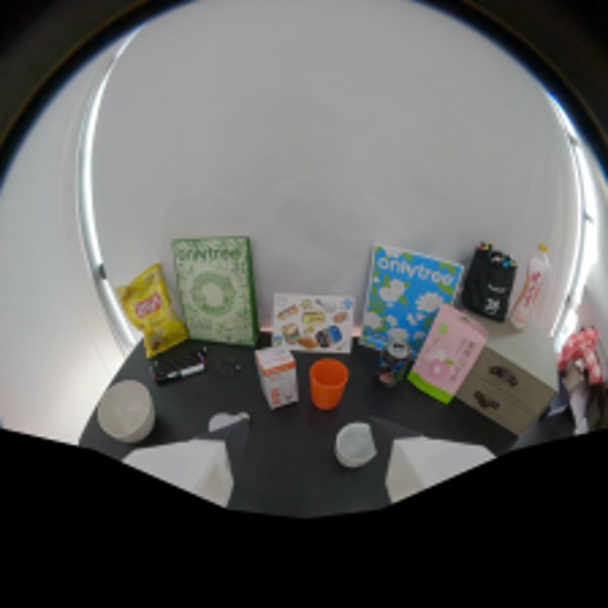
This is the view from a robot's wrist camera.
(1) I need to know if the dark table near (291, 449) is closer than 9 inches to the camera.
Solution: No
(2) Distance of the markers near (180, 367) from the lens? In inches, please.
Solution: ~20.8 inches
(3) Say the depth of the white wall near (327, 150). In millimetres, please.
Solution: ~405 millimetres
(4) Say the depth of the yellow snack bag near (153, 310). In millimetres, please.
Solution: ~548 millimetres
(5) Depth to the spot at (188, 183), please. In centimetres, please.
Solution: ~44.5 centimetres
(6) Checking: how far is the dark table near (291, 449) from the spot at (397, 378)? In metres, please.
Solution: ~0.276 metres
